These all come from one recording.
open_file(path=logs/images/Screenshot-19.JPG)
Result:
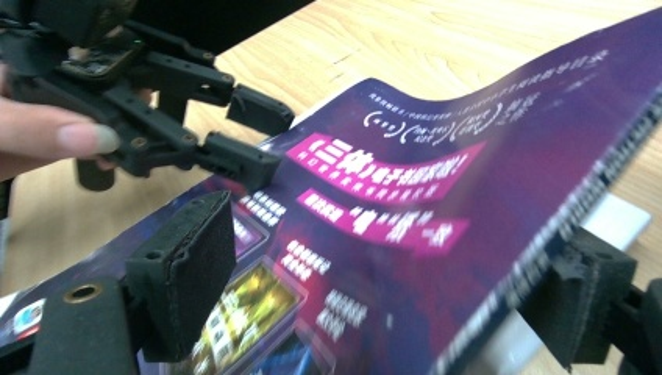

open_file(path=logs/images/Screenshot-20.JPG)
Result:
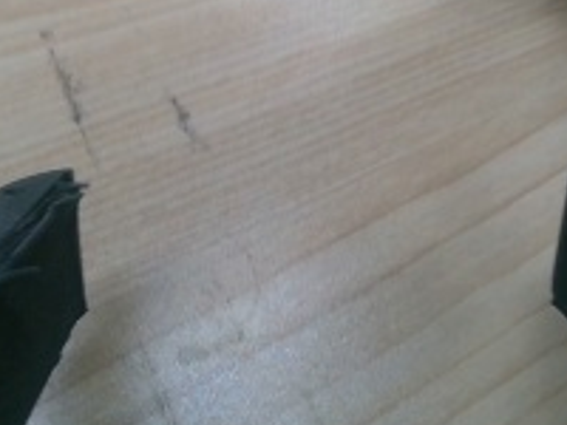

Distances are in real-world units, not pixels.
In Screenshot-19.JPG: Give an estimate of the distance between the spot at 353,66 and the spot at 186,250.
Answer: 25.5 centimeters
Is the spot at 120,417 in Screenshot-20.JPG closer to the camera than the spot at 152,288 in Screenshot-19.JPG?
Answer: no
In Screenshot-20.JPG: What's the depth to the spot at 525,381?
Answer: 11.4 centimeters
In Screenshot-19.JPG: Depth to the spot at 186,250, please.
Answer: 7.0 centimeters
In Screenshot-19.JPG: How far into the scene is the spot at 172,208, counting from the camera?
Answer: 20.4 centimeters
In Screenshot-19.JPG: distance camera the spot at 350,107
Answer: 22.6 centimeters
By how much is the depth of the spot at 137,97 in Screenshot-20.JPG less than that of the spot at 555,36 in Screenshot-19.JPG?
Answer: 10.6 centimeters
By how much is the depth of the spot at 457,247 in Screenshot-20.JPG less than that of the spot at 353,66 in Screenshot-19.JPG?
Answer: 16.6 centimeters
